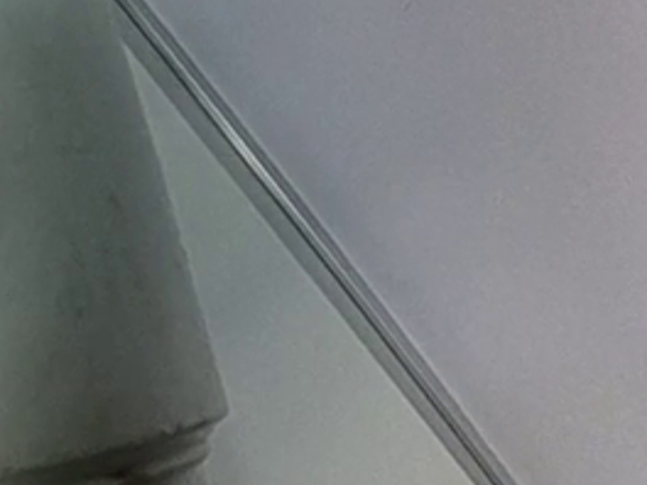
Which is farther out, the point at (273, 275) or the point at (15, 371)?
A) the point at (15, 371)
B) the point at (273, 275)
B
Straight-line distance, the point at (246, 439) to the point at (15, 371)?
A) 683 mm
B) 484 mm
C) 343 mm
D) 243 mm
B
What's the camera's distance to the point at (547, 216)?
A) 532 mm
B) 278 mm
A
What is the depth value of the point at (246, 439)?
A) 1326 mm
B) 850 mm
C) 545 mm
D) 2068 mm
C
How far is the point at (469, 253) from me, looking through this camera?
A) 275 mm
B) 587 mm
B
Estimate depth: the point at (253, 20).
A) 2175 mm
B) 291 mm
C) 568 mm
D) 1112 mm
C
